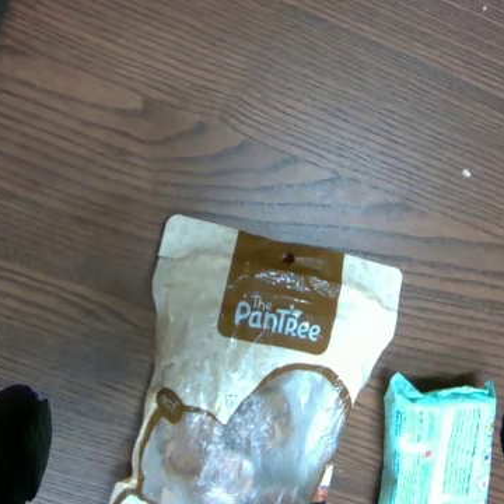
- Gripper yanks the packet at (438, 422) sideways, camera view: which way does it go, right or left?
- left
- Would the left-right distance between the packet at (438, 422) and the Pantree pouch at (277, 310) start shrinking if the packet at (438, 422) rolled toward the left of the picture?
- yes
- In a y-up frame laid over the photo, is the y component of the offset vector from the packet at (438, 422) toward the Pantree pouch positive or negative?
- positive
